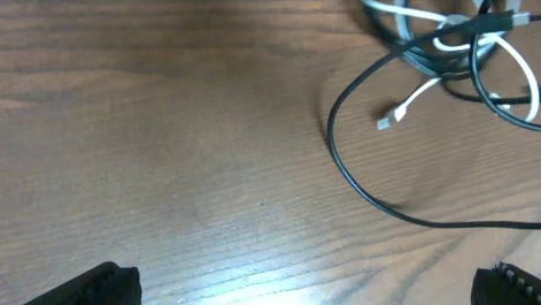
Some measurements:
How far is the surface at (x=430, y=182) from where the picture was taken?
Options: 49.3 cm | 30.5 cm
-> 30.5 cm
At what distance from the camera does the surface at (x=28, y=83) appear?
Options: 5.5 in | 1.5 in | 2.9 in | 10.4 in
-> 10.4 in
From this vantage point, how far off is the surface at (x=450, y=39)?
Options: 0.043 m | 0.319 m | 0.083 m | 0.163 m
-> 0.319 m
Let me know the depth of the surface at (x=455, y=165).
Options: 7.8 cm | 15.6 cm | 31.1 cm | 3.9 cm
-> 31.1 cm
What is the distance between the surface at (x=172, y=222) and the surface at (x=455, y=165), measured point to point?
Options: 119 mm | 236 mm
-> 236 mm
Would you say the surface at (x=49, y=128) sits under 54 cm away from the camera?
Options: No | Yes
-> Yes
